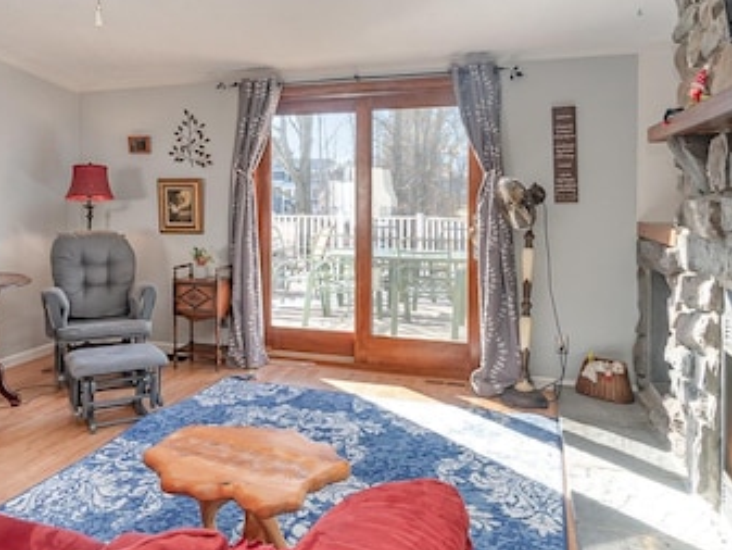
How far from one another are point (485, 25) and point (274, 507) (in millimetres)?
2842

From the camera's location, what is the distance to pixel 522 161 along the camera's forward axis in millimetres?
4007

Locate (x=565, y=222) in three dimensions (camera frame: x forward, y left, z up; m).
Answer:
(4.02, -1.33, 0.37)

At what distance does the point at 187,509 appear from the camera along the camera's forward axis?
2.38 m

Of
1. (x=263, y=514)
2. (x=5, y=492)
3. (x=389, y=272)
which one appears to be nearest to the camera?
(x=263, y=514)

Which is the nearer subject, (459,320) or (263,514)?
(263,514)

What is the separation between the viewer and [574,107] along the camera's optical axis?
3.88 metres

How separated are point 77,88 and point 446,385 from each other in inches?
153

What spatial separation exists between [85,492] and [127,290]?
6.25 ft

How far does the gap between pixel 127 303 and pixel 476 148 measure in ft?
8.80

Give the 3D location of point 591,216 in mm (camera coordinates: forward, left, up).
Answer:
(3970, -1480, 412)

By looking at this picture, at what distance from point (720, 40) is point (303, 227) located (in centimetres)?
308

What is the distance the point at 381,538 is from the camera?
3.31ft

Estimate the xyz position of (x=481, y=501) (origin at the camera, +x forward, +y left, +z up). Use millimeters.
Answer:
(2557, -457, -913)

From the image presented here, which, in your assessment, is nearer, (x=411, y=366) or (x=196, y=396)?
(x=196, y=396)

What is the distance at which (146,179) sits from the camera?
4.69 meters

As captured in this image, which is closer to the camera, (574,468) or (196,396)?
(574,468)

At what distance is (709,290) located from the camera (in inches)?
95.4

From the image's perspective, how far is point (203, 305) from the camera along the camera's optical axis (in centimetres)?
429

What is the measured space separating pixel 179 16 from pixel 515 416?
3.06 m

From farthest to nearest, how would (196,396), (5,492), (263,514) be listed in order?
(196,396), (5,492), (263,514)

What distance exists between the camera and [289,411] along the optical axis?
3.47 meters

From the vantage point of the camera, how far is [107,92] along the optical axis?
15.4 feet
